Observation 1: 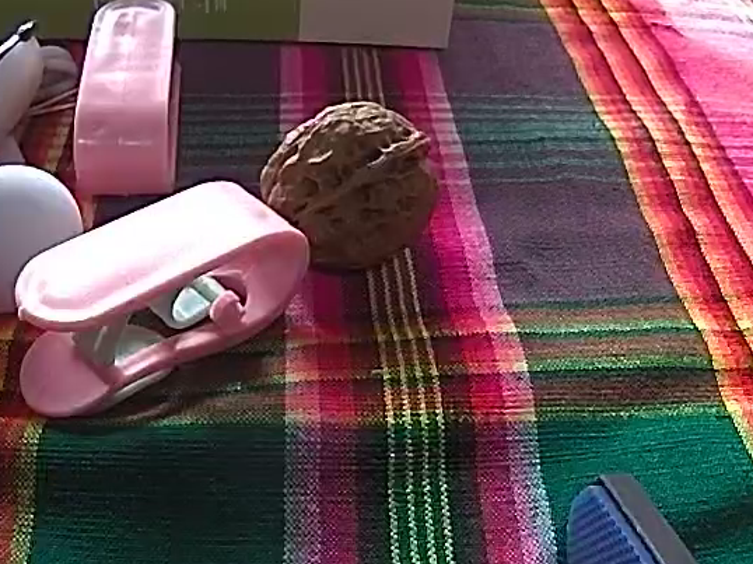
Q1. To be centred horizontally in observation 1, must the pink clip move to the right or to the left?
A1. right

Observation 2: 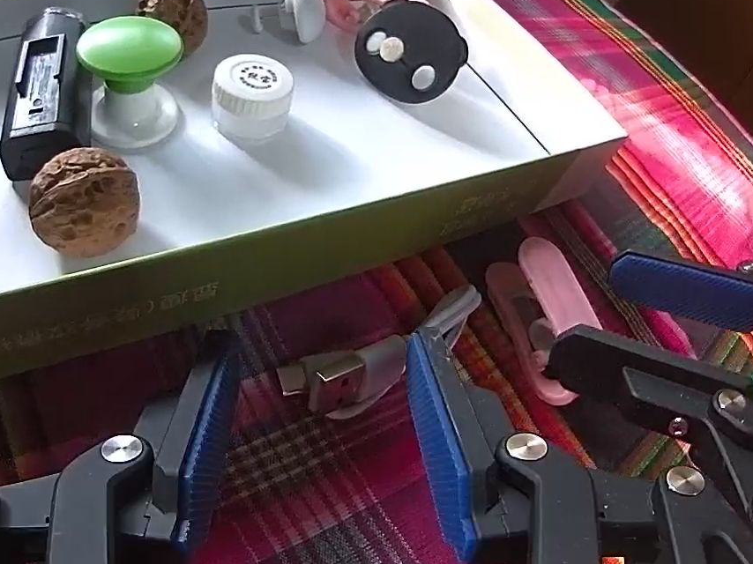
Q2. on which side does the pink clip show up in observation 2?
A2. right

